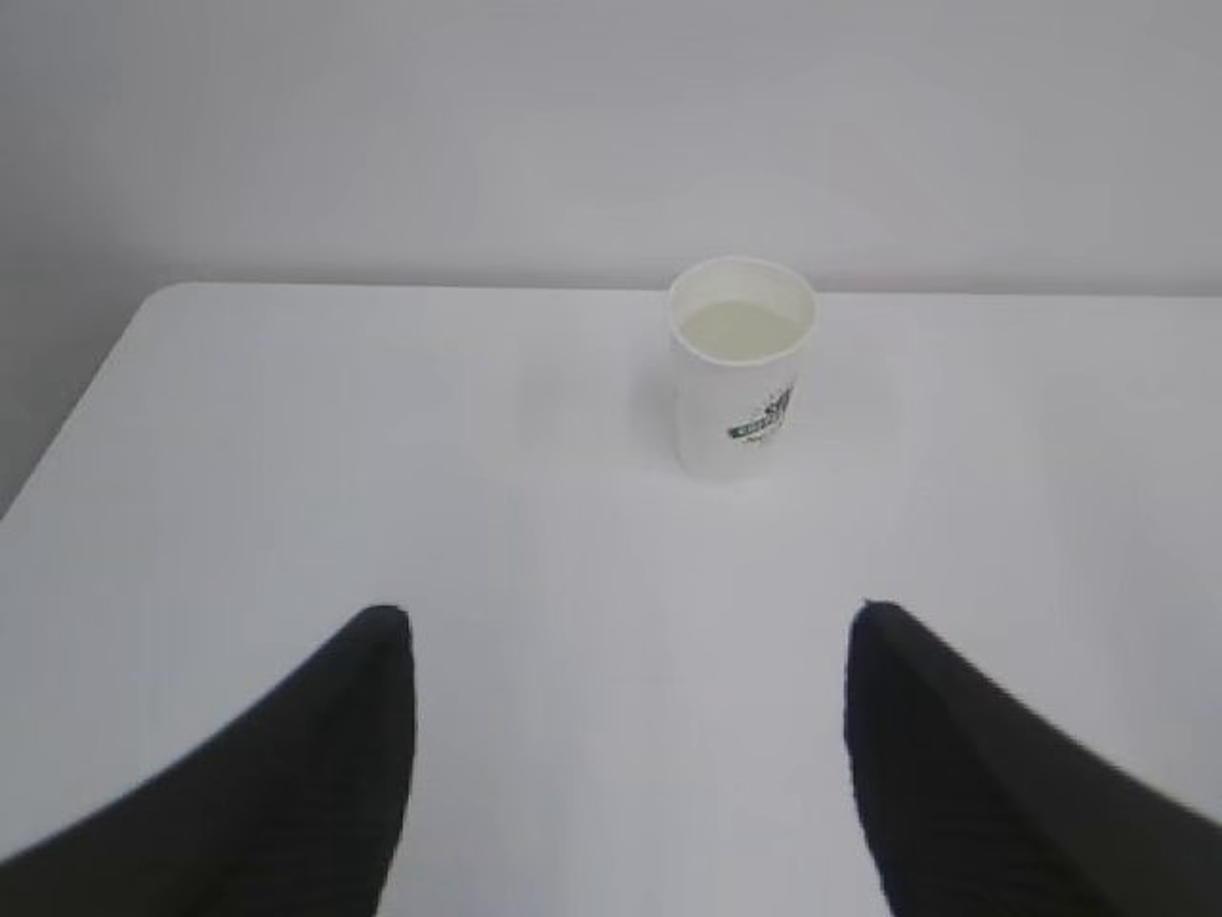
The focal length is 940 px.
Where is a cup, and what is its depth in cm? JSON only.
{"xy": [745, 314], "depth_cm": 52.7}
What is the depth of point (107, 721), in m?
0.453
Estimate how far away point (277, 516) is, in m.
0.542
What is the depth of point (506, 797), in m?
0.423
